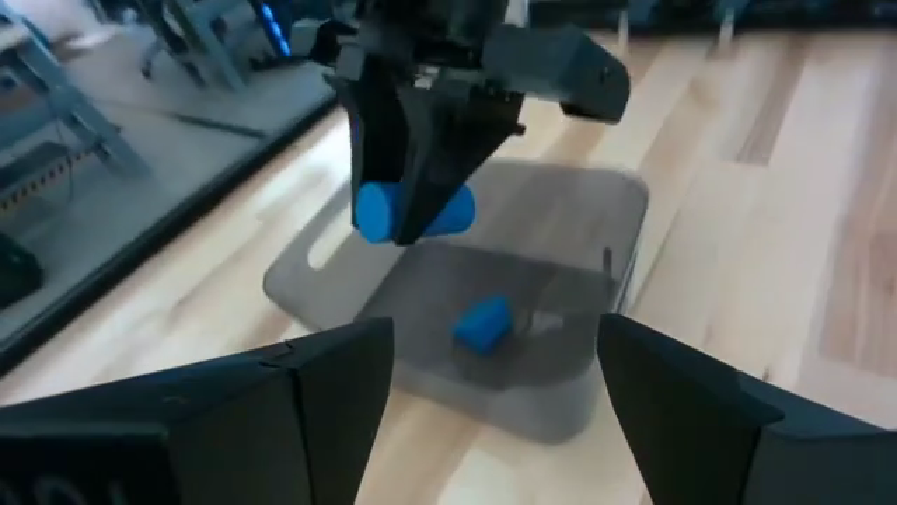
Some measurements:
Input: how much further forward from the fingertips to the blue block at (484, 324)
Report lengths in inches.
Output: 6.1 in
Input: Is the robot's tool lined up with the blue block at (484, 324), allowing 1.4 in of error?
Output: No
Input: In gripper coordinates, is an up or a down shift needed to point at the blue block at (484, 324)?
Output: Down
